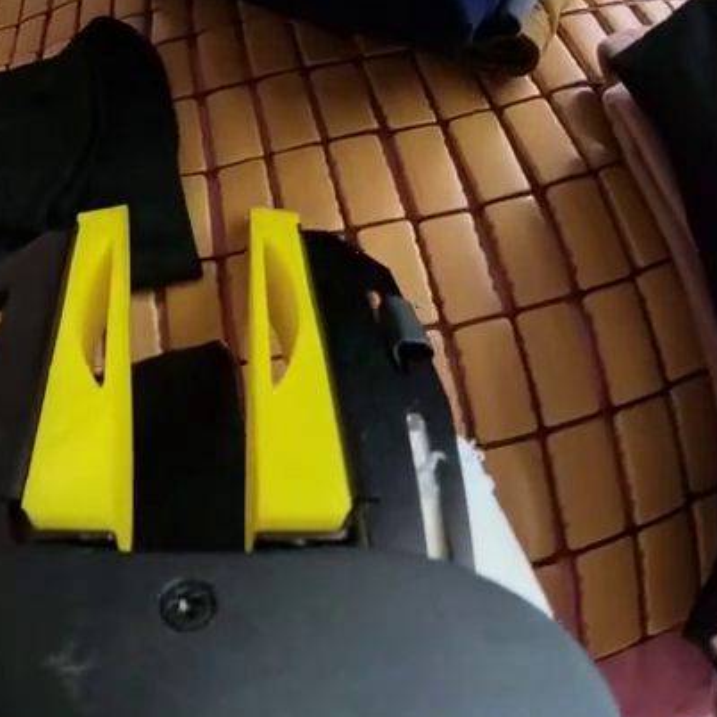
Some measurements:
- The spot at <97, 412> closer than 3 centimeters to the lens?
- No.
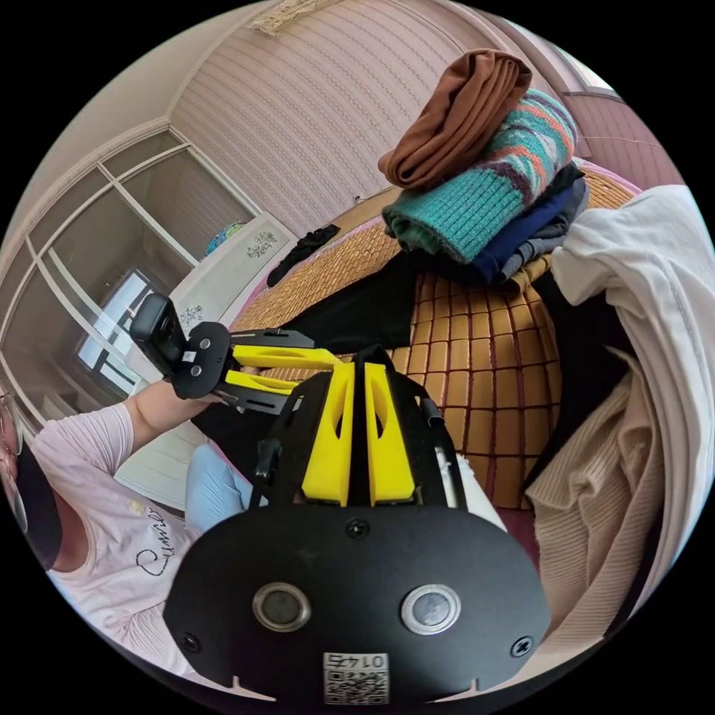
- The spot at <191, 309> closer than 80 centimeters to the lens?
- No.
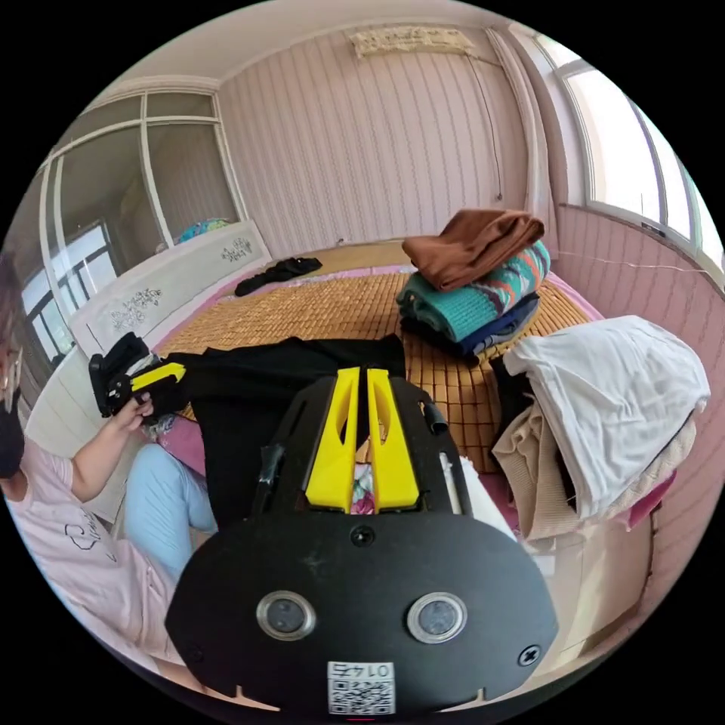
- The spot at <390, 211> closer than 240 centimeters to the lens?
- Yes.
